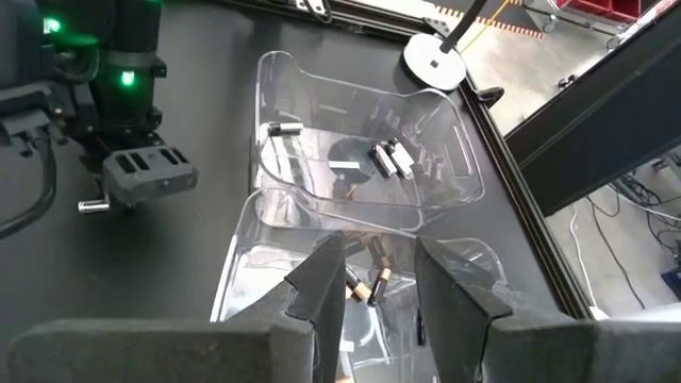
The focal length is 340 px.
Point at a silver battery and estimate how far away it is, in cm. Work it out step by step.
Pixel: (381, 155)
Edge pixels: (374, 144), (392, 173)
Apparent size = √((392 - 374)² + (173 - 144)²) = 34 px
Actual size ≈ 4.8 cm
Distance from the camera = focal length · actual size / apparent size = 340 · 4.8 / 34 = 48.0 cm
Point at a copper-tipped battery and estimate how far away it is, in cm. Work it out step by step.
Pixel: (384, 276)
Edge pixels: (372, 307), (386, 268)
Apparent size = √((386 - 372)² + (307 - 268)²) = 41 px
Actual size ≈ 4.5 cm
Distance from the camera = focal length · actual size / apparent size = 340 · 4.5 / 41 = 37.3 cm
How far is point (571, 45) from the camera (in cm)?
326.2
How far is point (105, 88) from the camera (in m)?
0.24
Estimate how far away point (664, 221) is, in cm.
214.8
